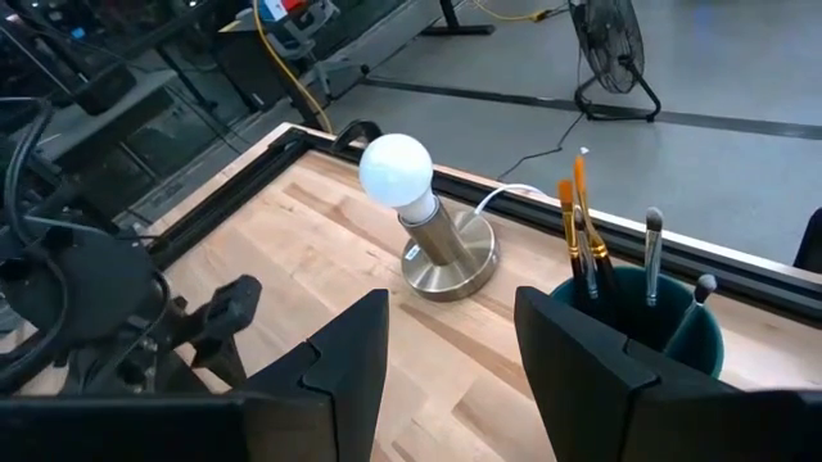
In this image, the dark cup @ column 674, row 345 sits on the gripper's right.
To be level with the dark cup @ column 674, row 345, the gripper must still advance 7.4 cm.
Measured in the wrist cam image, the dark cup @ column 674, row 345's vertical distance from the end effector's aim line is 6.8 cm down.
